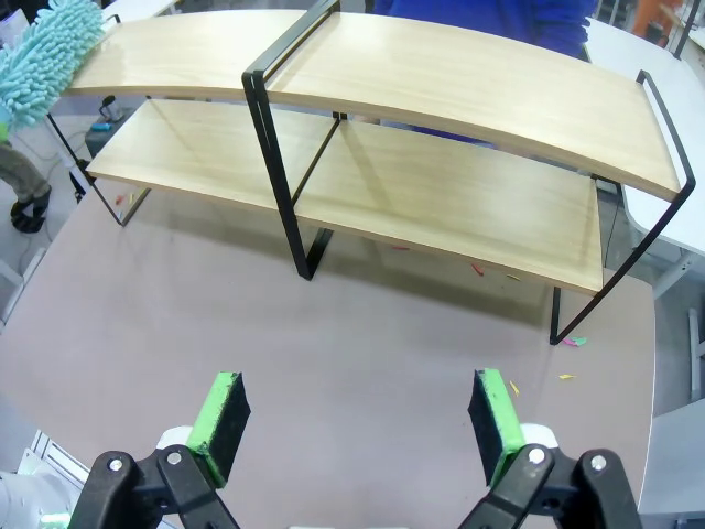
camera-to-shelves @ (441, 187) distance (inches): 19.7
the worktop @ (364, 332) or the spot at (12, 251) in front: worktop @ (364, 332)
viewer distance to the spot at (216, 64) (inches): 14.6
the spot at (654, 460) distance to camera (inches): 39.6
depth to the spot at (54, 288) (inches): 25.2
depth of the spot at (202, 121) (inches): 23.8
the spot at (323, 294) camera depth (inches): 24.1
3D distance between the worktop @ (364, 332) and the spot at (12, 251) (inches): 98.1
